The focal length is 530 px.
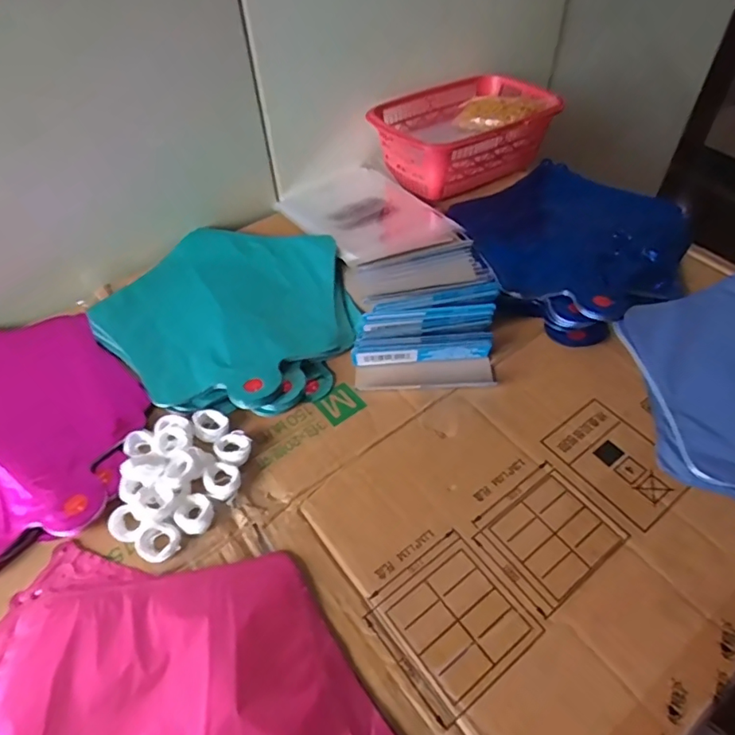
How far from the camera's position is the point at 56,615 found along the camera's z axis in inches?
12.89

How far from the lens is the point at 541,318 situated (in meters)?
0.484

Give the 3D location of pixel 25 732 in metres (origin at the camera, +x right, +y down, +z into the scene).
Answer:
(-0.184, 0.197, 0.288)

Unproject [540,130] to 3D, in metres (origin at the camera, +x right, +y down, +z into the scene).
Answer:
(0.207, -0.285, 0.638)

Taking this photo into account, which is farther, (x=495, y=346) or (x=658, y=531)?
(x=495, y=346)

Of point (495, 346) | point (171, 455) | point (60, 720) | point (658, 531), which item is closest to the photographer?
point (60, 720)

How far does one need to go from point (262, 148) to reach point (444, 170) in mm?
210

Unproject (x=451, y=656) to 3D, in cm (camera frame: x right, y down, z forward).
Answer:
(4.9, 17.0, 31.4)

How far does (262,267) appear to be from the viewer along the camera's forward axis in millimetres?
548

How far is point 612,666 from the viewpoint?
12.22 inches

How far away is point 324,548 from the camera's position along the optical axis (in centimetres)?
35.5

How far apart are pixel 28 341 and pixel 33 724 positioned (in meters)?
0.328

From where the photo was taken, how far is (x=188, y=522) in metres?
0.364

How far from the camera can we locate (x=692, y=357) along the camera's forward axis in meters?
0.447

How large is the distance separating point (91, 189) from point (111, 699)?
58.4cm

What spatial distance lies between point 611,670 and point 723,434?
0.202 metres

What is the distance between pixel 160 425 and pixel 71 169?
41.8cm

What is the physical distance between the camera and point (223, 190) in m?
0.661

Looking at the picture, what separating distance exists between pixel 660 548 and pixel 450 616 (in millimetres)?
148

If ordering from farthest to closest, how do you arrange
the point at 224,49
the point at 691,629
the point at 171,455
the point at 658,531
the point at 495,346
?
the point at 224,49 > the point at 495,346 > the point at 171,455 > the point at 658,531 > the point at 691,629

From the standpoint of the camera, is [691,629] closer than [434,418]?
Yes

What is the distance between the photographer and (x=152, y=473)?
380 millimetres

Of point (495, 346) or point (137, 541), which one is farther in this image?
point (495, 346)
